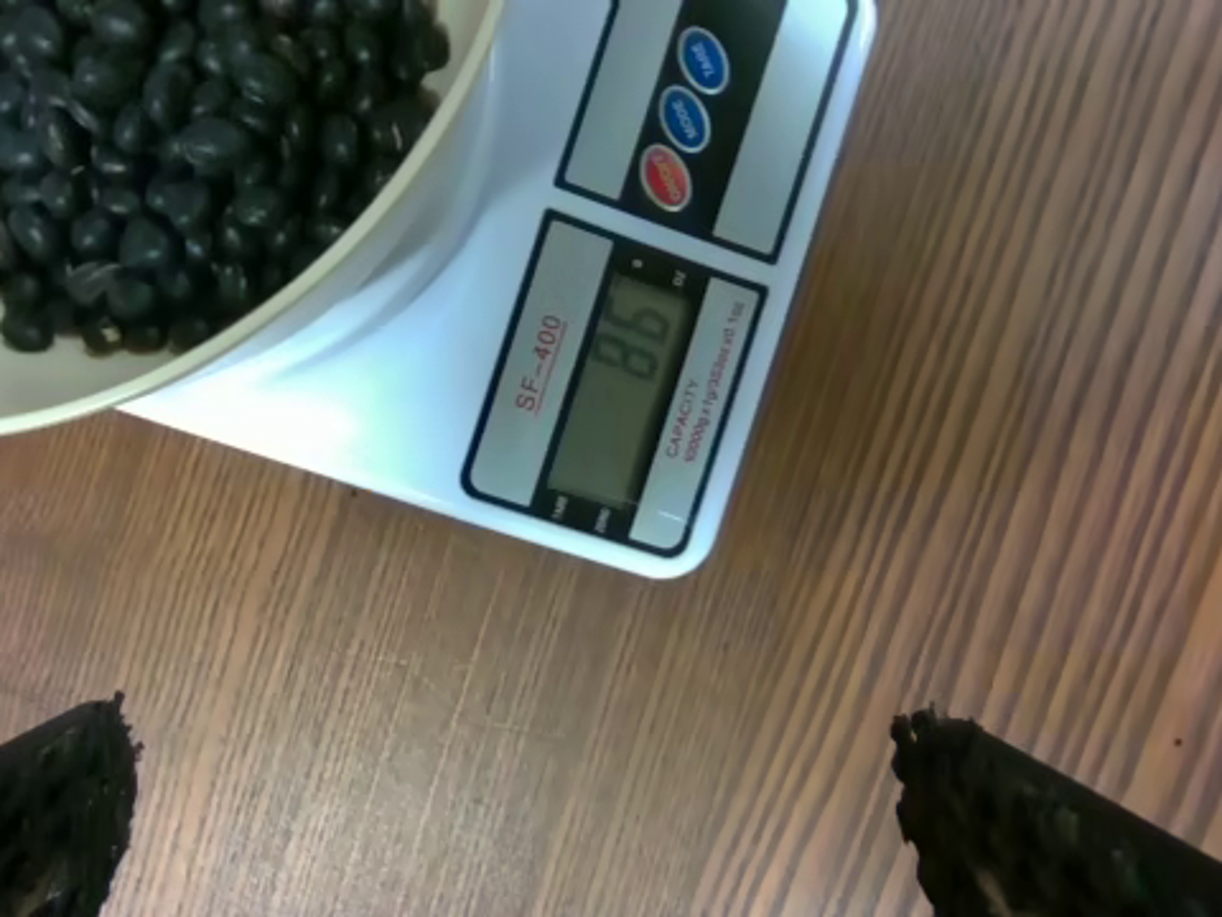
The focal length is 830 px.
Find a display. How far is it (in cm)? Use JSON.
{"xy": [640, 340], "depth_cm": 19.2}
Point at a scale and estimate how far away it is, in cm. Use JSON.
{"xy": [520, 390], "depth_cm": 18.9}
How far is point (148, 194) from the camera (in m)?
0.157
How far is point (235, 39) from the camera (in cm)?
15.2
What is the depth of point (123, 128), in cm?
15.4
